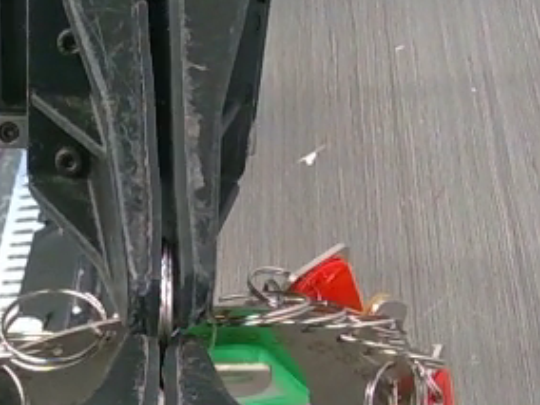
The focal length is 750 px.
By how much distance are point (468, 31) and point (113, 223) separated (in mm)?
502

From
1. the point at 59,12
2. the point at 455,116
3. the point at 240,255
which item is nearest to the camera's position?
the point at 59,12

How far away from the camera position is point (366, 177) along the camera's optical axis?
535mm

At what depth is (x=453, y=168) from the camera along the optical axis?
1.739 feet

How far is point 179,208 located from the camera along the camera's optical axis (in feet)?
0.477

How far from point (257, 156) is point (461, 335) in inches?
7.72

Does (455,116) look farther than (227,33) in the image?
Yes

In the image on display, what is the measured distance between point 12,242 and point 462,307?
1.050ft

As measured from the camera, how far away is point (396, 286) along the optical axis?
484 mm

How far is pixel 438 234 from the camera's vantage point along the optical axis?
0.501 m

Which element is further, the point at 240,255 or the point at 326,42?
the point at 326,42

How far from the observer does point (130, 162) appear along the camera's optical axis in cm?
14.5

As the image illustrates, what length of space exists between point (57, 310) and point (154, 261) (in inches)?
15.11

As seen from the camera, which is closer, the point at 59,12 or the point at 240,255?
the point at 59,12

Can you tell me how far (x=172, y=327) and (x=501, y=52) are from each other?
497 mm

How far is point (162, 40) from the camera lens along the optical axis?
162 millimetres

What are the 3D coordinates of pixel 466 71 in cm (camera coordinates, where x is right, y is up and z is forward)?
(14.2, 9.5, 57.8)

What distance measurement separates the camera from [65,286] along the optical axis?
20.19 inches

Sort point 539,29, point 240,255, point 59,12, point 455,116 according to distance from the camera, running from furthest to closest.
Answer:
point 539,29
point 455,116
point 240,255
point 59,12

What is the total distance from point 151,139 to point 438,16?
511 millimetres

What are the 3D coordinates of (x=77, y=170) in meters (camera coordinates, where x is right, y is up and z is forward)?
(-0.048, 0.008, 0.184)

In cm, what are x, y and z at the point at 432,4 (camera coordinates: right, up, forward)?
(12.6, 15.5, 62.3)

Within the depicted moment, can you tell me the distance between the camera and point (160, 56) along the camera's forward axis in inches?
6.35
